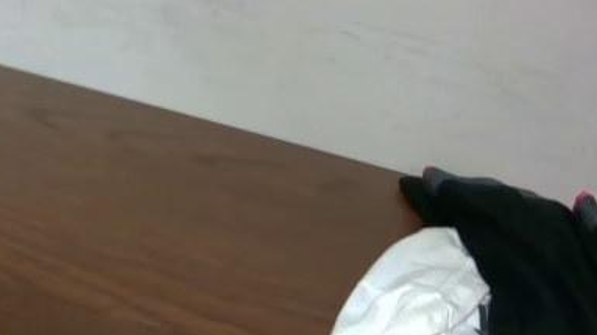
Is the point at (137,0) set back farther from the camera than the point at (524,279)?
Yes

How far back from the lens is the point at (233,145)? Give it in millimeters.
585 mm

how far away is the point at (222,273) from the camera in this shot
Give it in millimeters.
378 mm

